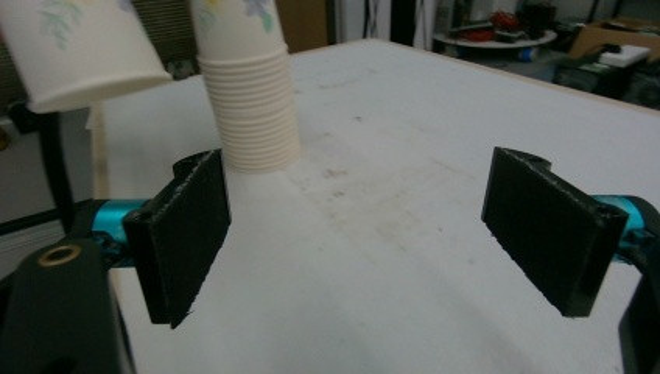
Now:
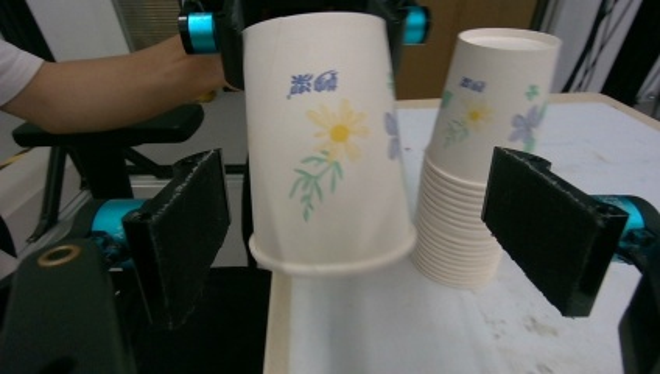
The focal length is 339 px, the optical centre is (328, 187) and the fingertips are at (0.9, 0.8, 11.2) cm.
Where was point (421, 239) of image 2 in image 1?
[223, 138]
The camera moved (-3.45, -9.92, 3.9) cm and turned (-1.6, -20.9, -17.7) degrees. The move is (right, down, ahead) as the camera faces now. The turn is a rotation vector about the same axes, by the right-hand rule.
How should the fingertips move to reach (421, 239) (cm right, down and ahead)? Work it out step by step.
Same point in image 1: (223, 138)
Lens distortion: small
With the camera's turn undone = (223, 138) rotated by (1.6, 20.9, 17.7) degrees = (368, 120)
Parallax in y = 120 - 239 = -119 px
Pixels from centre = 120 - 187 = -67 px
Depth = (focal length × move down - pixels from centre × move ahead) / parallax = (339 × (-9.92) - (-67) × 3.9) / (-119) = (-3362.88 - (-261.3)) / (-119) = -3101.58 / (-119) = 26.1 cm
Right of the camera = (x - centre x) × depth / focal length = (421 - 328) × 26.1 / 339 = 7.2 cm
Down from the camera = (y - centre y) × depth / focal length = (239 - 187) × 26.1 / 339 = 4.0 cm
Offset = (right, down, depth) - fingertips = (7.2, 4.0, 26.1) - (0.9, 0.8, 11.2) = (6.3, 3.2, 14.9) cm
Between the fingers? no
